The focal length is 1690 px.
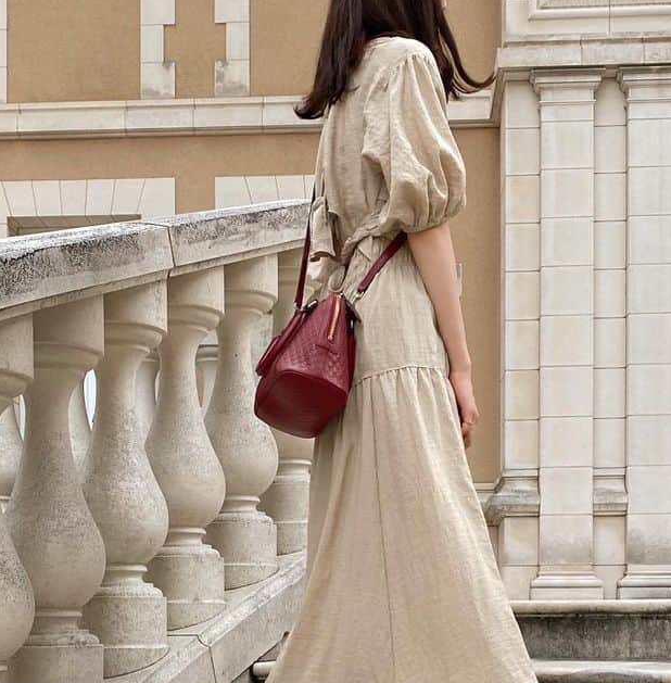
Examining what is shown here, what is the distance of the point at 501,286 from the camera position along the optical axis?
9829 millimetres

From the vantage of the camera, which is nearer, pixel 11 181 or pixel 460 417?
pixel 460 417

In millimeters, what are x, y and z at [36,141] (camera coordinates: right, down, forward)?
(-1877, -1254, 10626)

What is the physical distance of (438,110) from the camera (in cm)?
293

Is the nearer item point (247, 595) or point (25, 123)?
point (247, 595)

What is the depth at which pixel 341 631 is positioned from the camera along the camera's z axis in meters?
2.86

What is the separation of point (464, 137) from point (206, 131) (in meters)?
1.59

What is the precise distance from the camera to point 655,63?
9.46 m

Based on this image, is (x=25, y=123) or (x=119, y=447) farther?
(x=25, y=123)

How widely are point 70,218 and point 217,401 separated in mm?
7061

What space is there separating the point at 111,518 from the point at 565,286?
6645 millimetres

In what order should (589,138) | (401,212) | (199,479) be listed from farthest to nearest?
(589,138) > (199,479) > (401,212)

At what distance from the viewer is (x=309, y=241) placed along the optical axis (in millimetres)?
3083

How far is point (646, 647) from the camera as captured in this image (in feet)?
12.3

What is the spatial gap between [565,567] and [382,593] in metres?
6.69

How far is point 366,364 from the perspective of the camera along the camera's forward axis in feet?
9.57

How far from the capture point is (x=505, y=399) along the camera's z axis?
9.57m

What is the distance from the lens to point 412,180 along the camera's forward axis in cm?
284

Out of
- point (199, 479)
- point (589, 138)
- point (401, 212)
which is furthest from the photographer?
point (589, 138)

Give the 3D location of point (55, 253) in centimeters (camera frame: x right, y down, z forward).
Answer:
(-46, -14, 276)

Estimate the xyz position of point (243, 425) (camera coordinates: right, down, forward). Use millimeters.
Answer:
(-202, 184, 3732)

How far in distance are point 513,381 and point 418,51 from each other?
6745mm

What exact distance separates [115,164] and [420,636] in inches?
320
